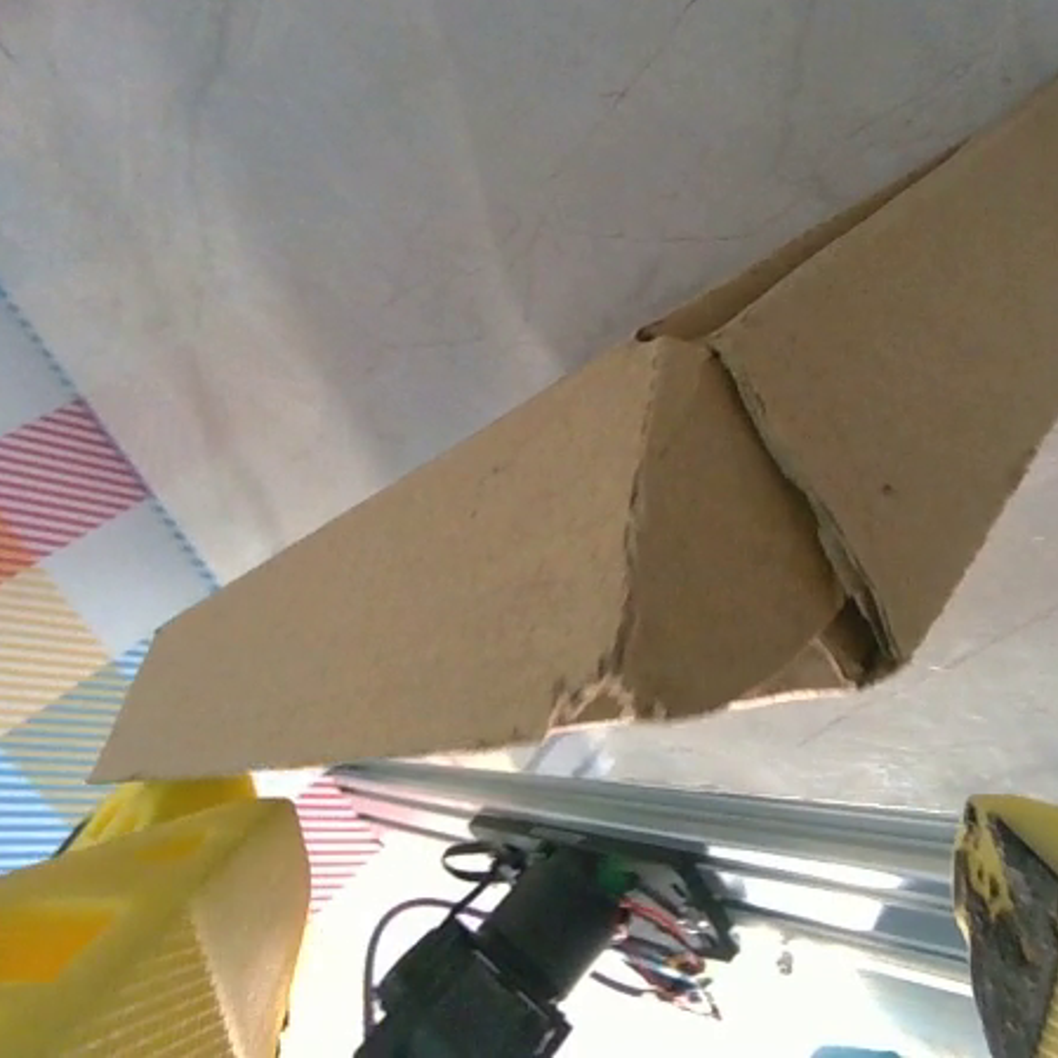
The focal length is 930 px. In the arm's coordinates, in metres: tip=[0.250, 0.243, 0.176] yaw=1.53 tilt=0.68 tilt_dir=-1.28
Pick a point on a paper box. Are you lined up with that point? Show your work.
Paper box: at (778, 474)
Going straight down, the gripper lands at: (763, 681)
Error right in the image ≈ -0.005 m
Error up in the image ≈ 0.024 m
Image right, in the arm's axes = (cos(yaw), sin(yaw)) = (cos(1.53), sin(1.53)) = (0.041, 0.999)
Image up, in the arm's axes = (-sin(yaw), cos(yaw)) = (-0.999, 0.041)
Move = error right × image right + error up × image up = -0.005 × (0.041, 0.999) + 0.024 × (-0.999, 0.041) = (-0.024, -0.004) m
Target = tip + move = (0.250, 0.243) + (-0.024, -0.004) = (0.226, 0.239) m
Length of the move = √((-0.024)² + (-0.004)²) = 0.024 m
Lined up (within 0.02 m)? 0.024 ≥ 0.02, so no
